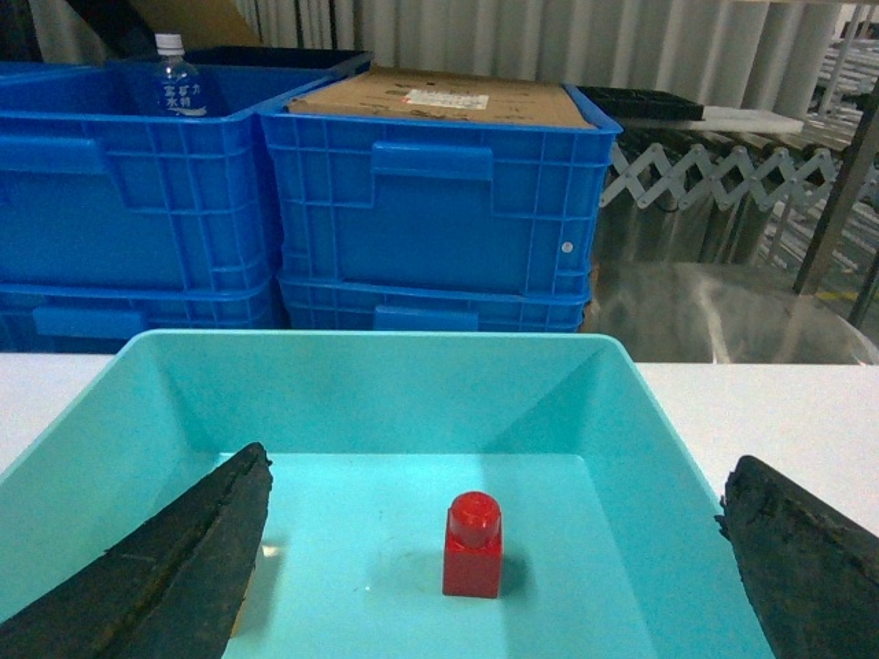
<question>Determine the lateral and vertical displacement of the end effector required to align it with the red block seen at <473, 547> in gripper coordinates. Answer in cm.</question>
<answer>Move 0.3 centimeters to the right and 16.3 centimeters down.</answer>
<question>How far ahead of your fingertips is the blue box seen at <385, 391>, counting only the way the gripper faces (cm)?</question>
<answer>23.5 centimeters ahead.</answer>
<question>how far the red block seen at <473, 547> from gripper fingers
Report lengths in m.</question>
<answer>0.201 meters, roughly.</answer>
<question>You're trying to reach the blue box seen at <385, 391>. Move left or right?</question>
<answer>Looks like left.</answer>
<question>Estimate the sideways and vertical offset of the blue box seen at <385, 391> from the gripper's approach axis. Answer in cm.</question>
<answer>To line the gripper up with the blue box seen at <385, 391> in its own frame, it should move 5.5 centimeters to the left and 15.0 centimeters down.</answer>
